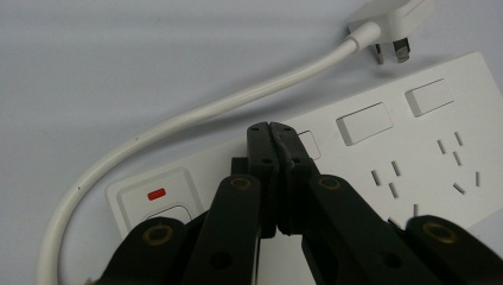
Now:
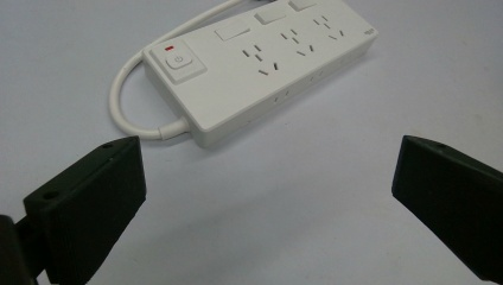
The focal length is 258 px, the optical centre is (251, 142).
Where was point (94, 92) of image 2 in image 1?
[21, 219]
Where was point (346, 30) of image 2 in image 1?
[487, 172]
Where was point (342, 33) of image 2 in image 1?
[478, 180]
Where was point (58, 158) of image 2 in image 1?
out of view
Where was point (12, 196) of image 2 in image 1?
out of view
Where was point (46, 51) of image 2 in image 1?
out of view
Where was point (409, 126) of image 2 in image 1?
out of view
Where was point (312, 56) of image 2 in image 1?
hidden
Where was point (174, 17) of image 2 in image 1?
[196, 63]
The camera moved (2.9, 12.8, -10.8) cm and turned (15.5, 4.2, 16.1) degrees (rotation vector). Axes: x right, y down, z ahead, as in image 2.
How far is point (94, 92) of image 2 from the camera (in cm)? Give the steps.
In image 1: (21, 219)
Lens distortion: small
With the camera's turn undone = (21, 219) rotated by (-15.5, -4.2, -16.1) degrees = (-12, 399)
Parallax in y = 399 - 92 = 307 px
Pixels from centre = 399 - 142 = 257 px
Depth = (focal length * move down - pixels from centre * move ahead) / parallax = (258 * 12.8 - 257 * (-10.8)) / 307 = (3302.4 - (-2775.6)) / 307 = 6078 / 307 = 19.8 cm
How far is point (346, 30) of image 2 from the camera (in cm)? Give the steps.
In image 1: (487, 172)
Lens distortion: small
With the camera's turn undone = (487, 172) rotated by (-15.5, -4.2, -16.1) degrees = (470, 177)
Parallax in y = 177 - 30 = 147 px
Pixels from centre = 177 - 142 = 35 px
Depth = (focal length * move down - pixels from centre * move ahead) / parallax = (258 * 12.8 - 35 * (-10.8)) / 147 = (3302.4 - (-378)) / 147 = 3680.4 / 147 = 25.0 cm
